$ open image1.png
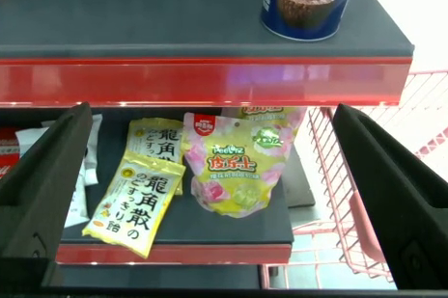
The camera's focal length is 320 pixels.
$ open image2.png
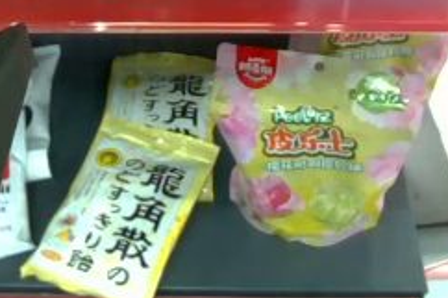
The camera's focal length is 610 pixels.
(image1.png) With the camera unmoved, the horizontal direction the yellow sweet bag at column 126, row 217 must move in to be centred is right.
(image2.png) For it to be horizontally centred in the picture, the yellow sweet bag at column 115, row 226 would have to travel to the right.
